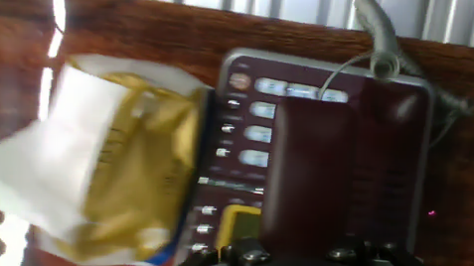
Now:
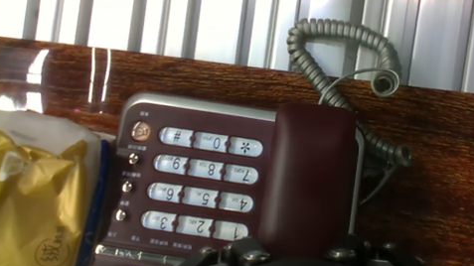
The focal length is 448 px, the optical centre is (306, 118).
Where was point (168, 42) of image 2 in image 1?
[256, 0]
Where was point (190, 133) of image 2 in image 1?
[283, 84]
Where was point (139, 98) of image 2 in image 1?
[236, 52]
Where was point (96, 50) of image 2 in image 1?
[195, 8]
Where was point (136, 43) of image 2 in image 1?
[227, 0]
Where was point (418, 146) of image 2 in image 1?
out of view
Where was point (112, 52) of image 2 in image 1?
[208, 10]
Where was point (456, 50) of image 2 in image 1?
out of view
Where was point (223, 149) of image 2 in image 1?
[311, 98]
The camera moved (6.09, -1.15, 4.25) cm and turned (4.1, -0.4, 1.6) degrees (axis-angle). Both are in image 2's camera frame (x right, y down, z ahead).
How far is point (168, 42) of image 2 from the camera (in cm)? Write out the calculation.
In image 1: (256, 0)
Lens distortion: small
Corrected for the turn = (256, 0) rotated by (-4.1, 0.4, -1.6) degrees = (257, 35)
Parallax in x = 257 − 168 = 89 px
Pixels from centre = 257 − 306 = -49 px
Depth = (focal length × move right − pixels from centre × move ahead) / parallax = (448 × 6.09 − (-49) × 4.25) / 89 = (2728.32 − (-208.25)) / 89 = 2936.57 / 89 = 33.0 cm
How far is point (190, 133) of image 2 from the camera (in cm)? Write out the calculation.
In image 1: (283, 84)
Lens distortion: small
Corrected for the turn = (283, 84) rotated by (-4.1, 0.4, -1.6) degrees = (286, 117)
Parallax in x = 286 − 190 = 96 px
Pixels from centre = 286 − 306 = -20 px
Depth = (focal length × move right − pixels from centre × move ahead) / parallax = (448 × 6.09 − (-20) × 4.25) / 96 = (2728.32 − (-85)) / 96 = 2813.32 / 96 = 29.3 cm
